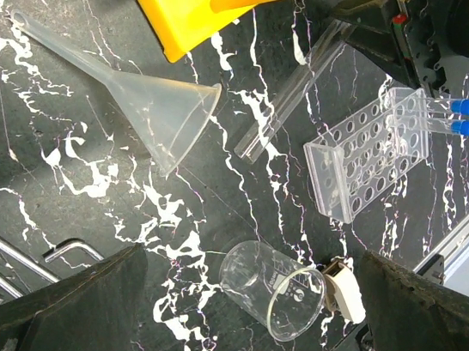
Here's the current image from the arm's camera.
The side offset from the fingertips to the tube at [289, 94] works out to 2.9 cm right.
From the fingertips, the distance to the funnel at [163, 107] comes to 12.9 cm.
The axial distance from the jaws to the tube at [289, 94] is 18.0 cm.
